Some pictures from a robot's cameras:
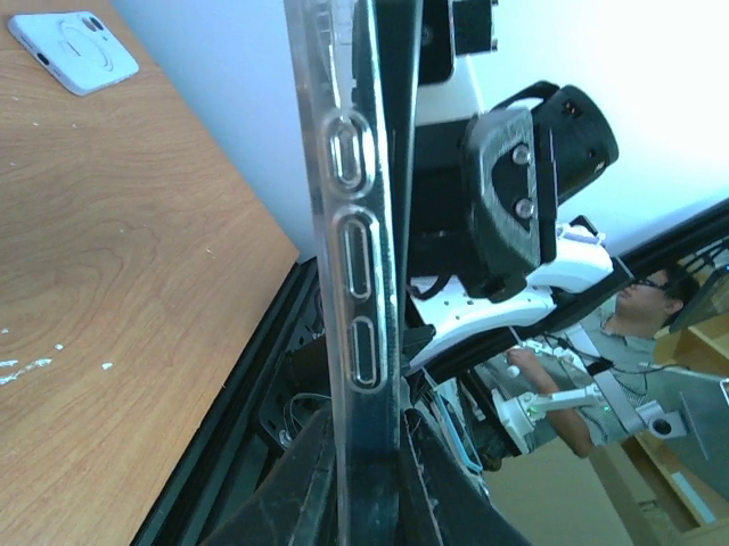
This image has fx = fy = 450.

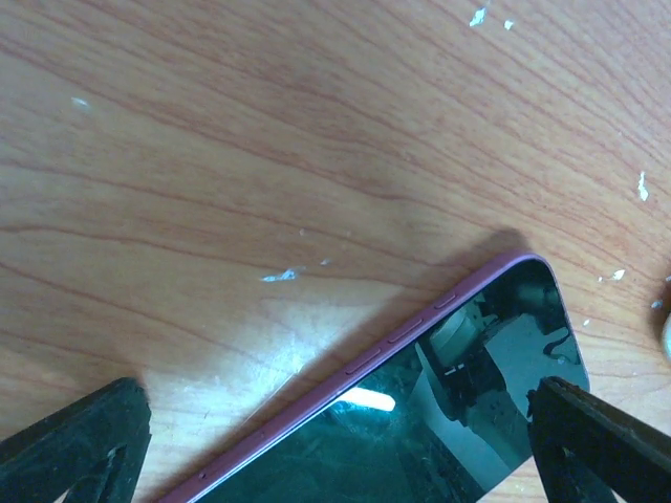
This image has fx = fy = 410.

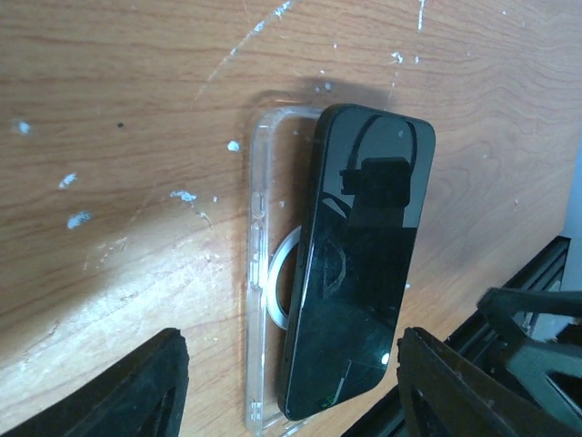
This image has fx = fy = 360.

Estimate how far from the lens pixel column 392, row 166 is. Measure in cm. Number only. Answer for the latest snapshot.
16.3
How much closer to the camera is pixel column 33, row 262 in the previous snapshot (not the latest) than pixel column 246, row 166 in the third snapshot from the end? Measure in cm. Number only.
62.0
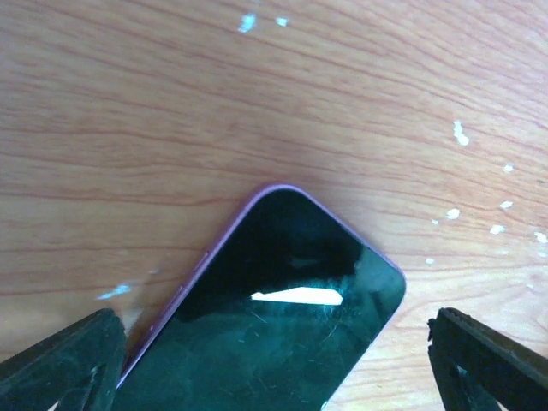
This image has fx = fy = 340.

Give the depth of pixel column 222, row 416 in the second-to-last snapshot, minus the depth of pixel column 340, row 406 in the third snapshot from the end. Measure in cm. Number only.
4.2
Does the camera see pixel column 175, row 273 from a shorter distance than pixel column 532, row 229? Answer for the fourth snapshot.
Yes
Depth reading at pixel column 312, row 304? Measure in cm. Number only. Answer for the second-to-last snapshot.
15.4
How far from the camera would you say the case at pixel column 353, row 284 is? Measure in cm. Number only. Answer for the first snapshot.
6.8
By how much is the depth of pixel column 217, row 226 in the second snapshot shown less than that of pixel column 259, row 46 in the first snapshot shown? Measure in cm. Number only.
55.0
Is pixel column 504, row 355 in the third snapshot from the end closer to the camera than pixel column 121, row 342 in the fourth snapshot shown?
No
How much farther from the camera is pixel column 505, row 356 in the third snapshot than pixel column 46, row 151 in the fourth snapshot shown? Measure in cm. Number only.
7.6
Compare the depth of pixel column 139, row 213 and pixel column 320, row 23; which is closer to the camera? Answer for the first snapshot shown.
pixel column 320, row 23
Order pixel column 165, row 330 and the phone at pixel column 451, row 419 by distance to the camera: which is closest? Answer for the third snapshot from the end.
pixel column 165, row 330
